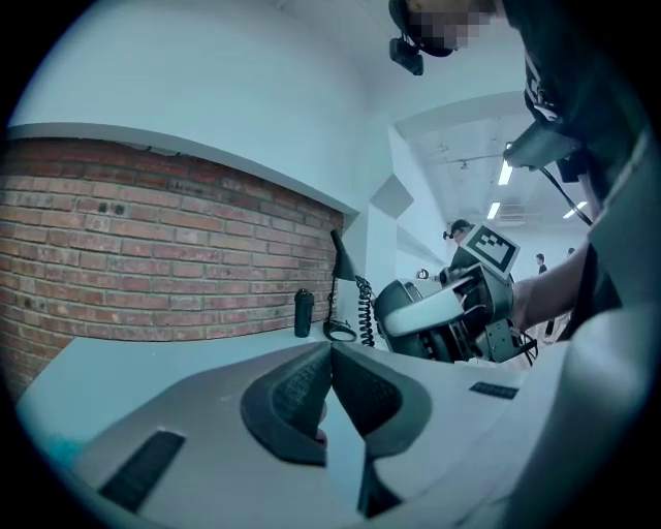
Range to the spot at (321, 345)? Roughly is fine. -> 10 cm
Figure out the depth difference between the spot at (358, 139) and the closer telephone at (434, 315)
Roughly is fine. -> 77 cm
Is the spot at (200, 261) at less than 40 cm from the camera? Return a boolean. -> false
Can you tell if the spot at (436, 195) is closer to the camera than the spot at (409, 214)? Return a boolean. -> false
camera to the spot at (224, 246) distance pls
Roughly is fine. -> 53 cm
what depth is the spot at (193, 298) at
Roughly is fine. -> 45 cm
